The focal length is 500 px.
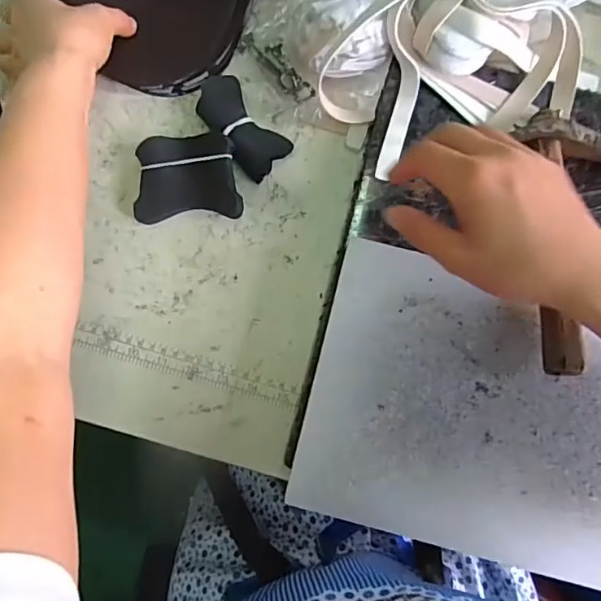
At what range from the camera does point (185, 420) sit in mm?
400

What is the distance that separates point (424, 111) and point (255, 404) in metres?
0.276

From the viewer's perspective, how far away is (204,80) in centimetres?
42.5

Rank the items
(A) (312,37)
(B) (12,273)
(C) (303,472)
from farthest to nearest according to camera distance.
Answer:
1. (A) (312,37)
2. (C) (303,472)
3. (B) (12,273)

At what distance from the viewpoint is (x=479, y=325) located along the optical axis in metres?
0.369

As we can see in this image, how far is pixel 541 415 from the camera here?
36.1 centimetres

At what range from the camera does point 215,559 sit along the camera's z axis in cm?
44.6

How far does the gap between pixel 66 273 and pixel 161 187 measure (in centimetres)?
16.7

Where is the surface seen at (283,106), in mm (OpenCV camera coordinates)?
(-16, -171, 441)

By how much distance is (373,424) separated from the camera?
1.169 feet

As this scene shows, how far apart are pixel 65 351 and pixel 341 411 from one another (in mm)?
187

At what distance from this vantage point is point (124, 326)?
40.9 centimetres

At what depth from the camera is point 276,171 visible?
0.432 meters

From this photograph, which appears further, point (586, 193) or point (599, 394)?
point (586, 193)

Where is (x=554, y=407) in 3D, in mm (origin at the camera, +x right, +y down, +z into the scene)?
(179, 76, 363)

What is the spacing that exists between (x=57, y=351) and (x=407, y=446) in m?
0.237

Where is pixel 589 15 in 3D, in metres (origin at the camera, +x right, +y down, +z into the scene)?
(0.259, -0.257, 0.459)

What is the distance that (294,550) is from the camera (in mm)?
427

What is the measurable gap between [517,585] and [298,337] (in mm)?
321

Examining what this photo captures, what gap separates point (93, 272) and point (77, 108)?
0.461 ft

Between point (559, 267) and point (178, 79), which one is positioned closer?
point (559, 267)

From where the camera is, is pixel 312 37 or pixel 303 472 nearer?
pixel 303 472

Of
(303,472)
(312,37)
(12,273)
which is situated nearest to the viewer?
(12,273)
